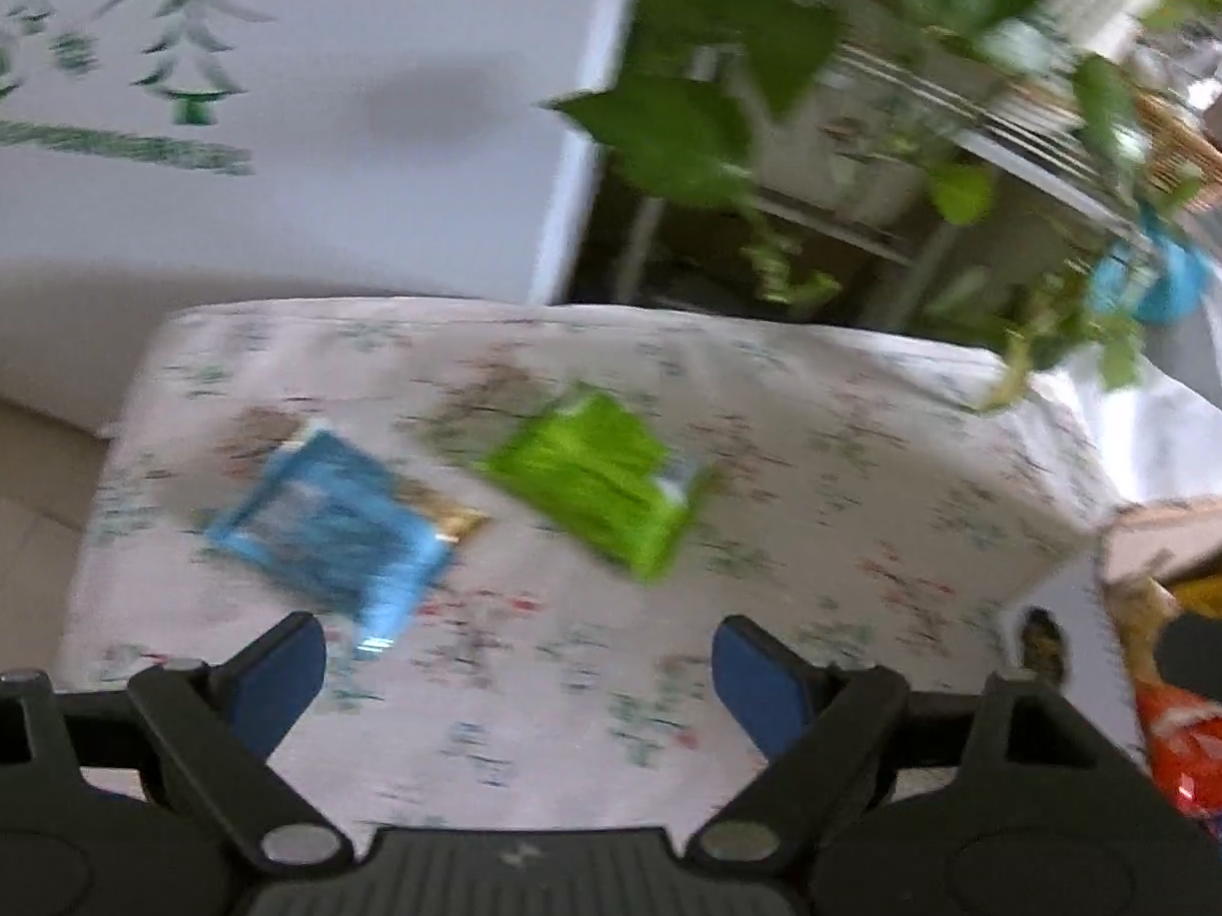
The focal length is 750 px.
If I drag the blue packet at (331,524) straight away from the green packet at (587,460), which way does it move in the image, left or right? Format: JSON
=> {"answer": "left"}
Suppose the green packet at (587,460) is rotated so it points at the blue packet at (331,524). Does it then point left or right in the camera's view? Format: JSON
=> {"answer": "left"}
